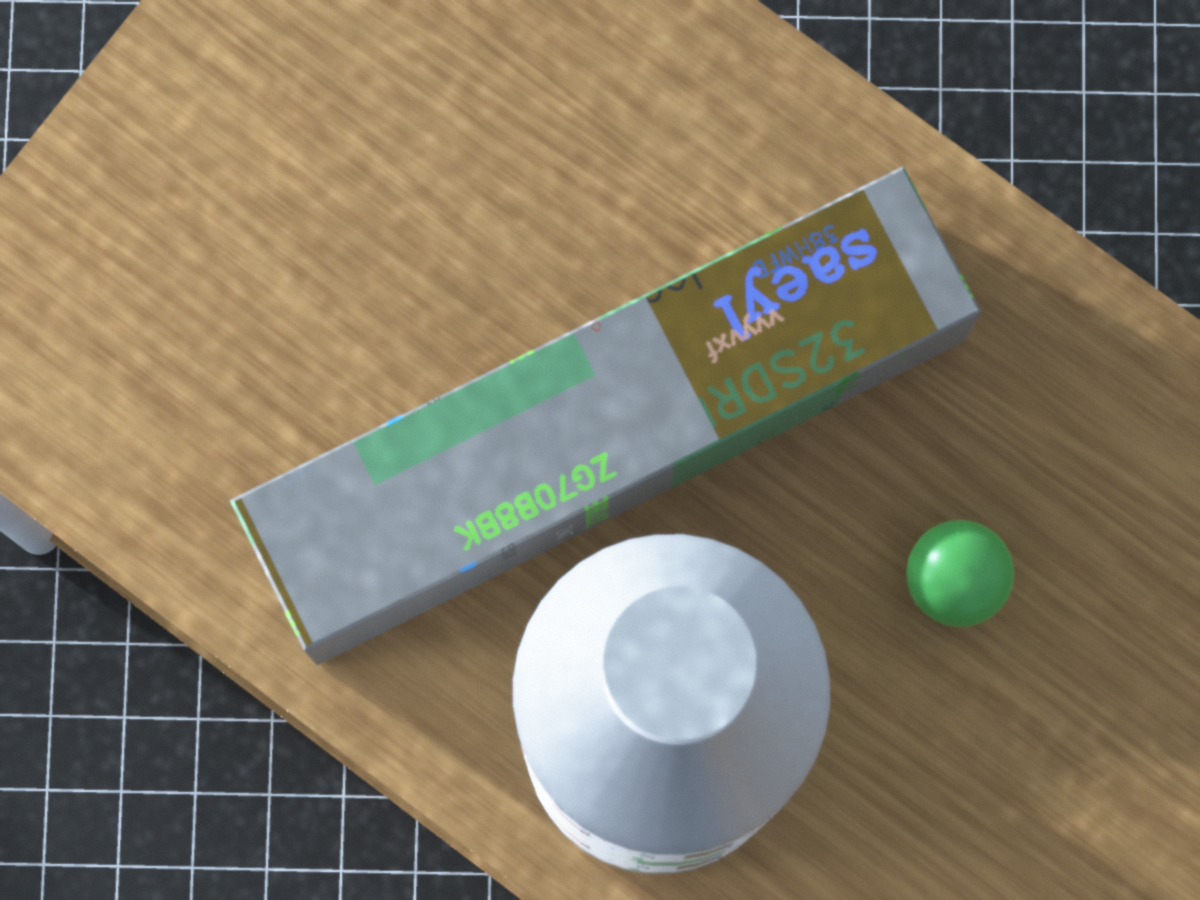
deeper of the ball located at (x=960, y=573) and the spot at pixel (x=823, y=697)	The ball located at (x=960, y=573).
the box located at (x=607, y=416) camera depth	836 mm.
the bottle located at (x=669, y=701) z distance from camera	651 mm.
